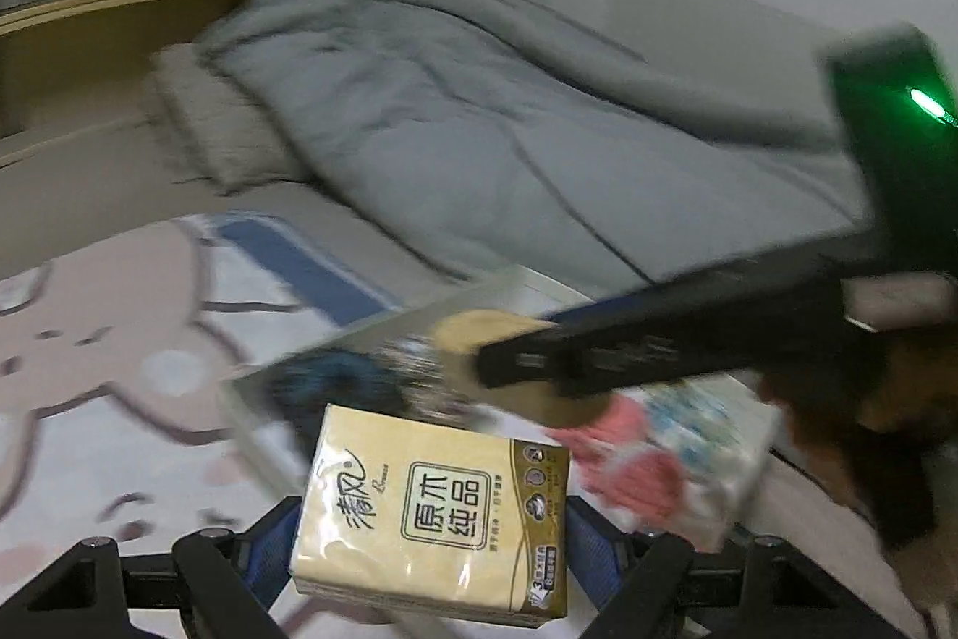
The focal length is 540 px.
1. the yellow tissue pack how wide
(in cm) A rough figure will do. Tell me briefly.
About 7 centimetres, judging by the image.
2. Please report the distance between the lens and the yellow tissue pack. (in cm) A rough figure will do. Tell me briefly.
Roughly 13 centimetres from the viewpoint.
